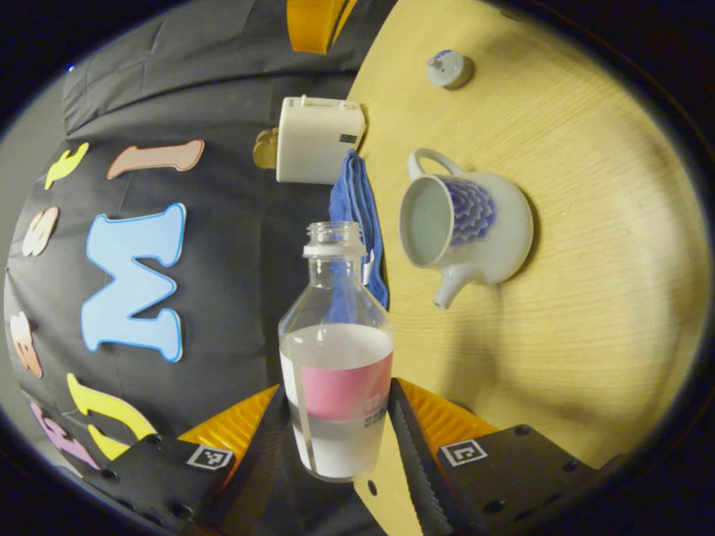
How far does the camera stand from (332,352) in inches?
3.73

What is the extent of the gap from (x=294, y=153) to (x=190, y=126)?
503mm

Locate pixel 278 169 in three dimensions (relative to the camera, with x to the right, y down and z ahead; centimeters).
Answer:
(-16.5, -24.4, 48.5)

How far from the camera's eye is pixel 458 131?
197 mm

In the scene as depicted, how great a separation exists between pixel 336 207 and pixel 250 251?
208 mm

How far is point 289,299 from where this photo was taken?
0.491 meters

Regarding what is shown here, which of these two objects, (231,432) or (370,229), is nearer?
(231,432)

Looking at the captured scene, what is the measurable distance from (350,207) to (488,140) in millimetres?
275

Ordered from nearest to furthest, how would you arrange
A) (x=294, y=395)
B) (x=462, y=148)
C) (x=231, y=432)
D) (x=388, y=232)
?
(x=231, y=432)
(x=294, y=395)
(x=462, y=148)
(x=388, y=232)

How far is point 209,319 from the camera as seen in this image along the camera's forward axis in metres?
0.429

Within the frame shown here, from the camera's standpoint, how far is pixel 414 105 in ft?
0.865

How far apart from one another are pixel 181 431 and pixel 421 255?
0.605 meters

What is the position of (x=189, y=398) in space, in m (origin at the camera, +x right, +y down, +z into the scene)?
(-0.339, 0.304, 0.364)

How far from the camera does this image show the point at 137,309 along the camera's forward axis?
375mm

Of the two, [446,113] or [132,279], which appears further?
[132,279]

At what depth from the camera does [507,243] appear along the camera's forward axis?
0.415 feet

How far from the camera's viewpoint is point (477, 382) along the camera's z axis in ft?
0.558

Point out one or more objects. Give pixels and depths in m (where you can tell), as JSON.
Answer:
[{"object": "white teapot", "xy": [469, 223], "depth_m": 0.119}, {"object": "folded blue cloth", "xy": [359, 220]}, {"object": "clear water bottle", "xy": [337, 361]}, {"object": "white toaster", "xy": [318, 139], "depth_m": 0.415}]
